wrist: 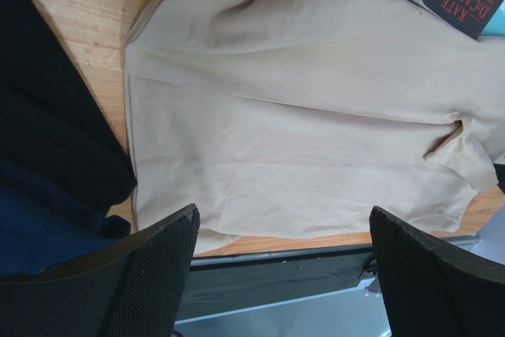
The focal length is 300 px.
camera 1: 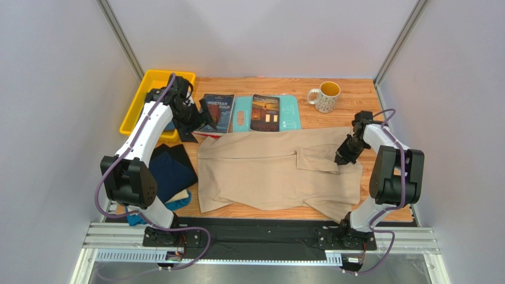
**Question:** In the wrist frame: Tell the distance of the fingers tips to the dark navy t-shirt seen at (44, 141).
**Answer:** 175 mm

